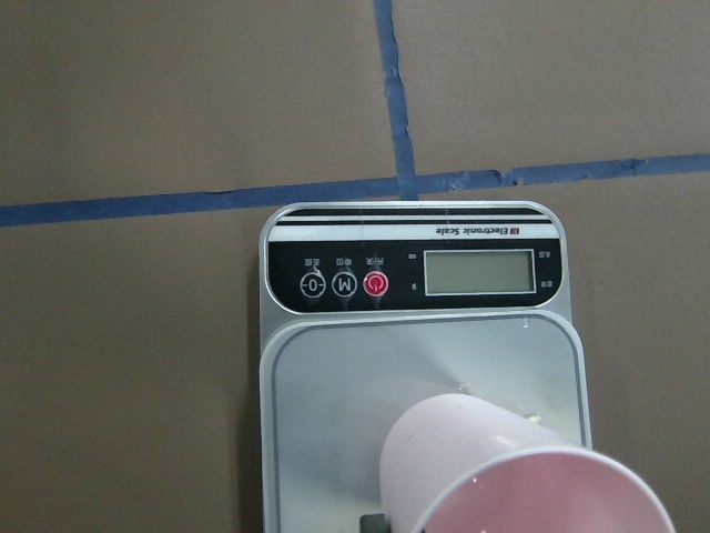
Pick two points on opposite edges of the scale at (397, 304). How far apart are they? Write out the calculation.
Physical size: about 14.2 cm
Edges: (261, 369), (583, 363)
Size in the image = sqrt((583 - 261)^2 + (369 - 363)^2) = 322 px
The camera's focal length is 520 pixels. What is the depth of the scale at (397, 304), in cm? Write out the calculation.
Distance from the camera = focal length * physical size / size in the image = 520 * 14.2 / 322 = 22.9 cm
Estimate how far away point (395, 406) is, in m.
0.221
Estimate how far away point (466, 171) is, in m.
0.273
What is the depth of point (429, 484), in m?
0.165
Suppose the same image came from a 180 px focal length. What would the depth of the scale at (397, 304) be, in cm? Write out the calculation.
Distance from the camera = focal length * physical size / size in the image = 180 * 14.2 / 322 = 7.9 cm
